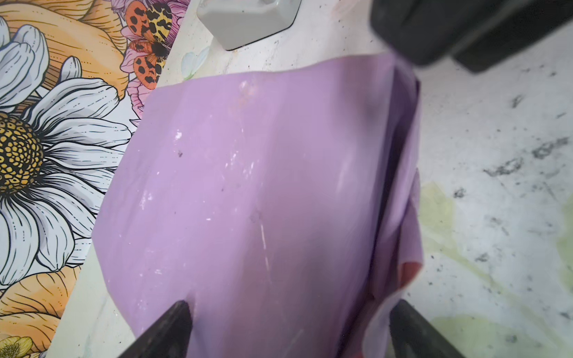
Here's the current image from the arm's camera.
For this image, determine the depth of the spot at (216, 262). Give it in centimetres.
=> Around 10 centimetres.
For this image, determine the depth of the spot at (177, 328). Give it in centimetres.
=> Around 9 centimetres.
For this image, determine the depth of the spot at (542, 65). Give it in centimetres.
=> Around 11 centimetres.
For this image, determine the depth of the spot at (80, 354). Give it in centimetres.
=> Around 30 centimetres.
For this image, determine the depth of the spot at (184, 231). Give it in centimetres.
=> Around 12 centimetres.
